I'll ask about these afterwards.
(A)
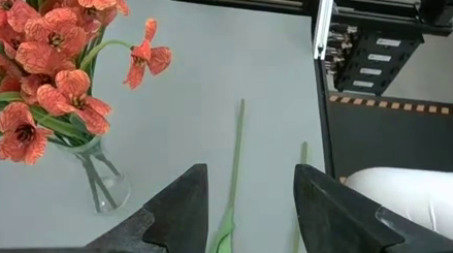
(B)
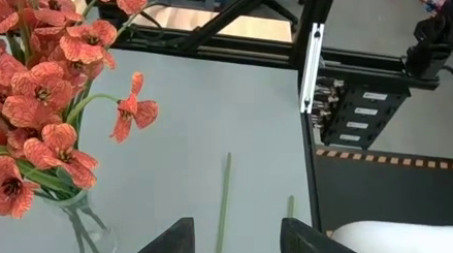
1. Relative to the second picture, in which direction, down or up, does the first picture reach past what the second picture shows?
Down
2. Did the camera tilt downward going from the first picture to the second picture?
No
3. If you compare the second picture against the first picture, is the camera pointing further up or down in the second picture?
Up
